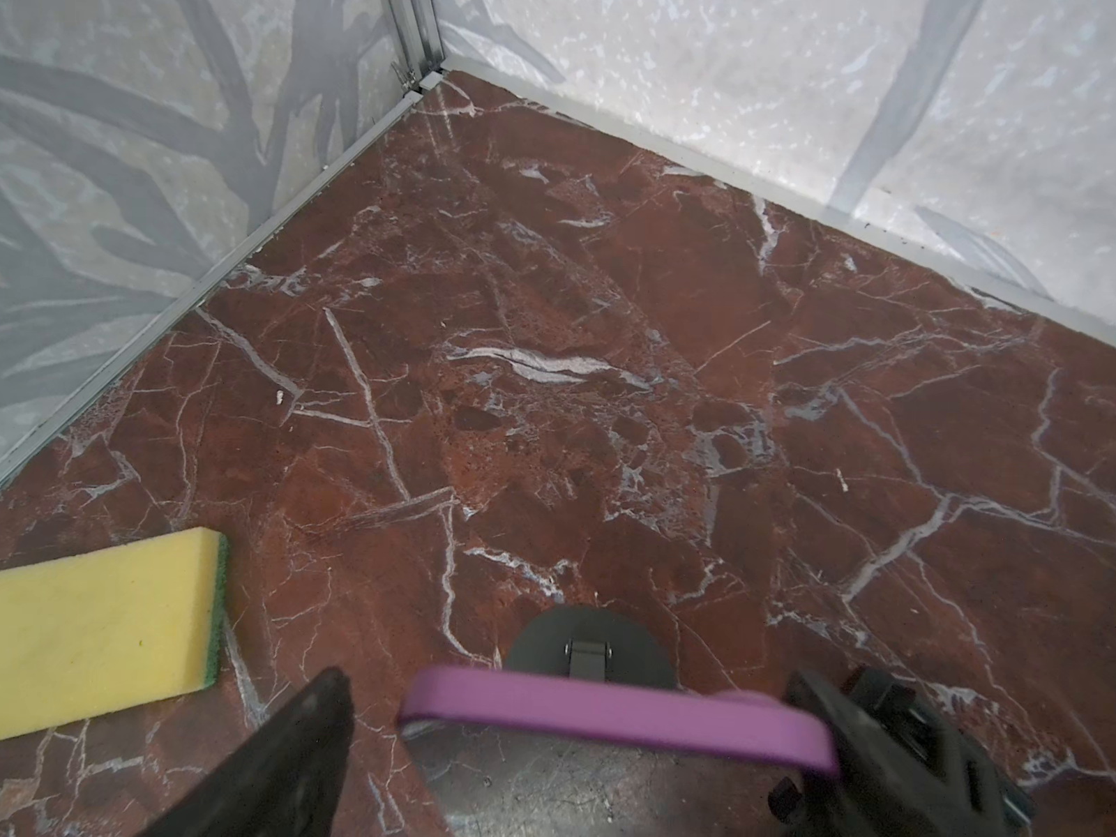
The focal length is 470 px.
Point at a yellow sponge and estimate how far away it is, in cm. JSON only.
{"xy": [87, 635], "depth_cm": 21.6}
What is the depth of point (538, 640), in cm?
22.5
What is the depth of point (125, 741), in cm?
21.8
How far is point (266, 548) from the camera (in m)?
0.25
